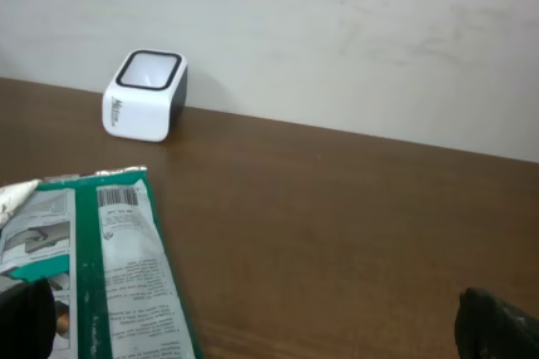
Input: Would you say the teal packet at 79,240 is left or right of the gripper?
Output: Left
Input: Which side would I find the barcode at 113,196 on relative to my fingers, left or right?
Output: Left
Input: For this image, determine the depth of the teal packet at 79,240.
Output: 339 mm
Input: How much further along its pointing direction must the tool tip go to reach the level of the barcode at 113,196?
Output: 275 mm
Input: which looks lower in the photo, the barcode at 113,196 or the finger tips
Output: The finger tips
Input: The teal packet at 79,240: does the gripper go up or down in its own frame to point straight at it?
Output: Down
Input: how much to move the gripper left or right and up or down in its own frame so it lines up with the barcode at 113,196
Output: Left 131 mm, down 128 mm
